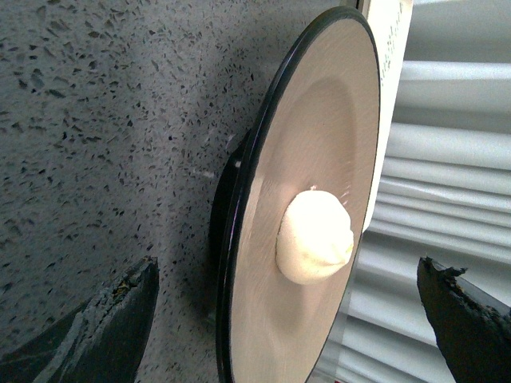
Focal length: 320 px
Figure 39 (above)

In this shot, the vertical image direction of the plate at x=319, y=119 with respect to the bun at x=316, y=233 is up.
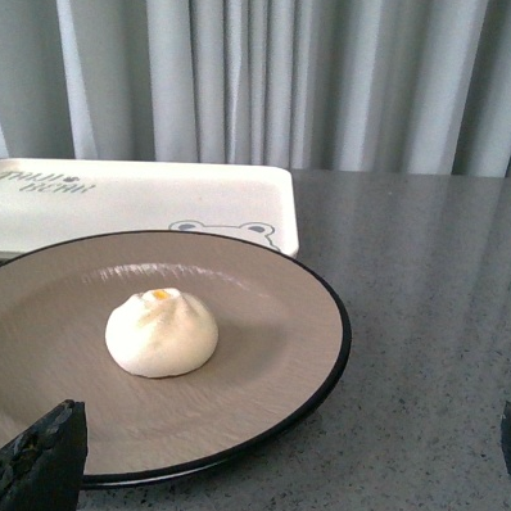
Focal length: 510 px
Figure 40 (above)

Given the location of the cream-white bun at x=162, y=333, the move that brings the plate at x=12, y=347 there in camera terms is 86 mm right, 9 mm up and 23 mm back.
